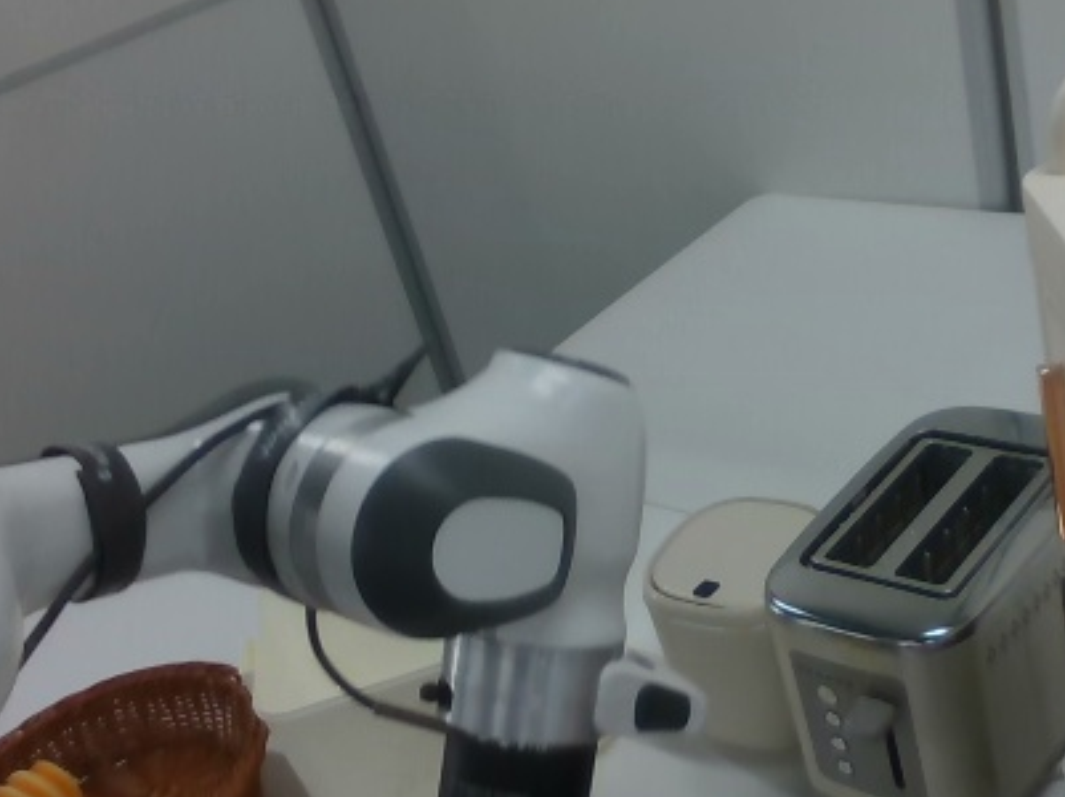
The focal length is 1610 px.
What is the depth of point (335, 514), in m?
0.67
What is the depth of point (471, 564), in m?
0.68
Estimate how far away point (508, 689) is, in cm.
75.1
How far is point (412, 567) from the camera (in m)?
0.67
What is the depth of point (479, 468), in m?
0.68
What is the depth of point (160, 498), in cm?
70.8
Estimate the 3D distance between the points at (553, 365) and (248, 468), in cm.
14.4
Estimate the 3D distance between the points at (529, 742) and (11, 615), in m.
0.28
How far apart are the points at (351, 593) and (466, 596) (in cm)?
4.7
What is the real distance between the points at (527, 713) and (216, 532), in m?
0.16
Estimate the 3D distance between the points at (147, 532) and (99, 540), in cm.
2.5
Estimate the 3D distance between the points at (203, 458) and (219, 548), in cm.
4.2
